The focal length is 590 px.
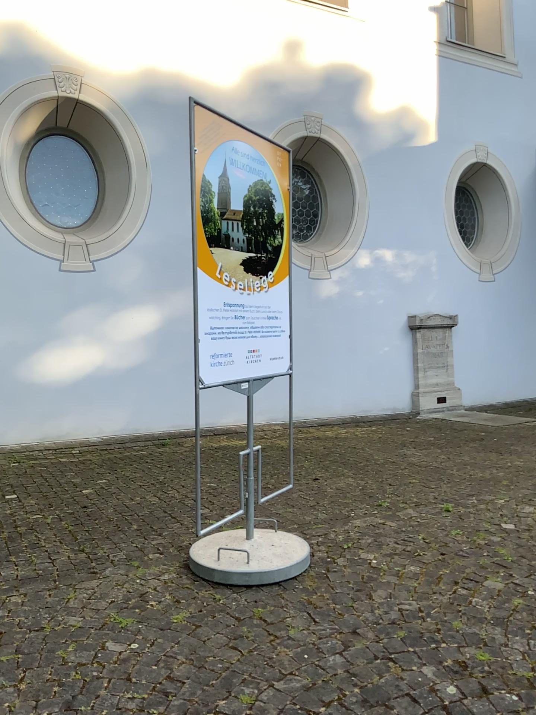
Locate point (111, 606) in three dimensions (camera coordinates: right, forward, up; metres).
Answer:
(-0.68, 2.61, -1.13)

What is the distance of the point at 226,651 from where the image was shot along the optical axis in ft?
7.45

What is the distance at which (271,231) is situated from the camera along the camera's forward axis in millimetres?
3311

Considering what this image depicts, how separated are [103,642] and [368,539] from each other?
1.68 m

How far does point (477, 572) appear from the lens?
2967 millimetres

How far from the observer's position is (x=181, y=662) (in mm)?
2189

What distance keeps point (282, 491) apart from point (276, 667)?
90.9 inches

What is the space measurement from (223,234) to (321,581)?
5.80 ft

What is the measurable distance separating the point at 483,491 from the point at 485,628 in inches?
86.2

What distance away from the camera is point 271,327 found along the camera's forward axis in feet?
11.0

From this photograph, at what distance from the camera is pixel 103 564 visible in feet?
10.2

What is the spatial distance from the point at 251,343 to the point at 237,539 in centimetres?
105

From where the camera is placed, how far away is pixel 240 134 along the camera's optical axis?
2936 mm

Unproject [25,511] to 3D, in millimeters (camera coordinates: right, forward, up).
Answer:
(-1665, 4090, -1111)

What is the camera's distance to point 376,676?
211 cm

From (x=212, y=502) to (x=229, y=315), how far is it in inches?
78.7

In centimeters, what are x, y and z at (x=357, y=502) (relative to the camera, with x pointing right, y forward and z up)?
(64, 421, -108)

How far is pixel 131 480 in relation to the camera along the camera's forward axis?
4992 mm
